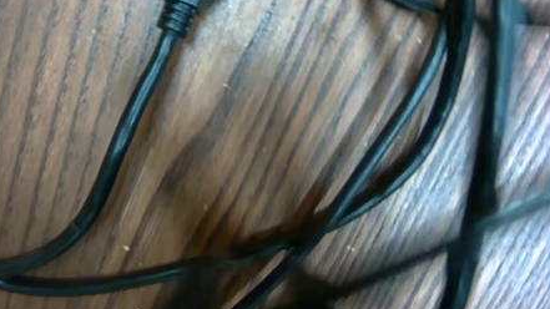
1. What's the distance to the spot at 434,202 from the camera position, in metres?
0.117m
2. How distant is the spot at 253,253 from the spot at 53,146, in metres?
0.064m
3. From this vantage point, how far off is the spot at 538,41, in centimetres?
11.1cm
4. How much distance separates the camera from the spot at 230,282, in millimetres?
119mm
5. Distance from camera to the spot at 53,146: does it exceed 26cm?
no
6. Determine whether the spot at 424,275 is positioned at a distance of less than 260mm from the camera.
yes
